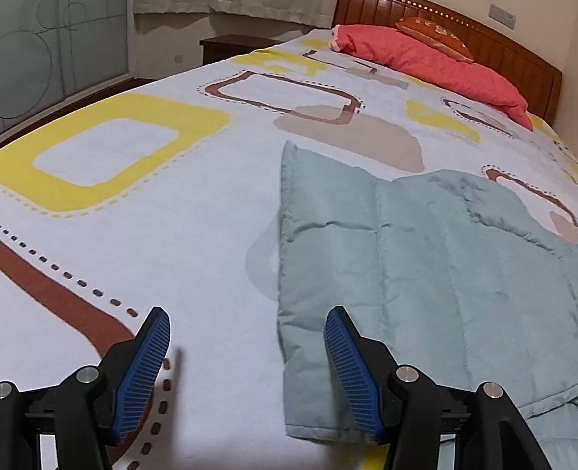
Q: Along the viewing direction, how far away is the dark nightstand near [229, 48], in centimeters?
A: About 136.7 centimeters.
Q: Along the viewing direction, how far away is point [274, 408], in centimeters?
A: About 13.2 centimeters.
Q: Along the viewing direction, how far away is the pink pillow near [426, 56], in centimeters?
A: About 102.3 centimeters.
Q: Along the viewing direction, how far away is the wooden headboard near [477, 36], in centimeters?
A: About 120.2 centimeters.
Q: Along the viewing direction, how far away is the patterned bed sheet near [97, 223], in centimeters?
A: About 19.2 centimeters.
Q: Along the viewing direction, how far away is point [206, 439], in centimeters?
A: About 11.3 centimeters.
